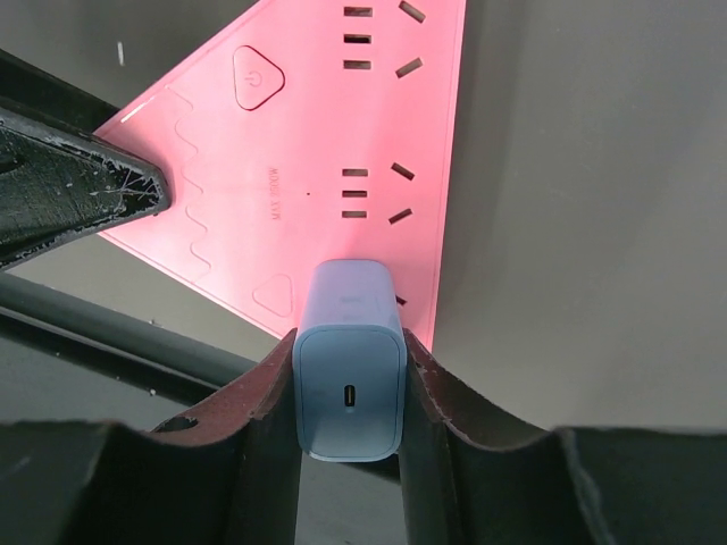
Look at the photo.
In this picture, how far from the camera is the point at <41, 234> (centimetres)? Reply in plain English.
The picture puts the point at <41, 234> at a depth of 11.6 centimeters.

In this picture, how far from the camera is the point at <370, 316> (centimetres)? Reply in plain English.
The picture puts the point at <370, 316> at a depth of 11.0 centimeters.

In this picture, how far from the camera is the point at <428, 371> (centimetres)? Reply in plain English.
The picture puts the point at <428, 371> at a depth of 10.3 centimeters.

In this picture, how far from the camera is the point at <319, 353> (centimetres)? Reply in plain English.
The picture puts the point at <319, 353> at a depth of 10.7 centimeters.

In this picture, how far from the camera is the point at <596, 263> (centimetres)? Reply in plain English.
The picture puts the point at <596, 263> at a depth of 16.2 centimeters.

